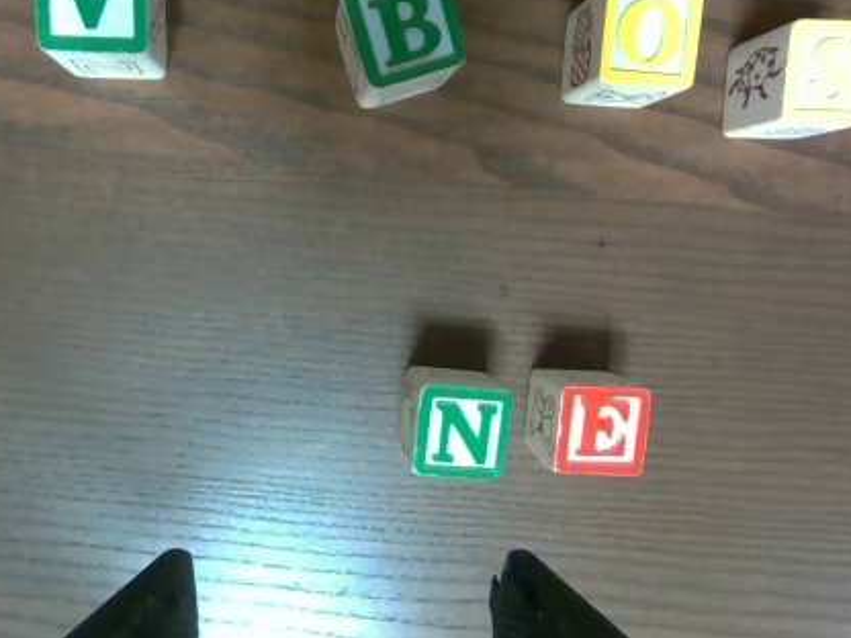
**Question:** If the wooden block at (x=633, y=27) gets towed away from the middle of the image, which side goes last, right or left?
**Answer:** left

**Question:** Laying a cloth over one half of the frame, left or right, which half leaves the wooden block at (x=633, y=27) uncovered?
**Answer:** left

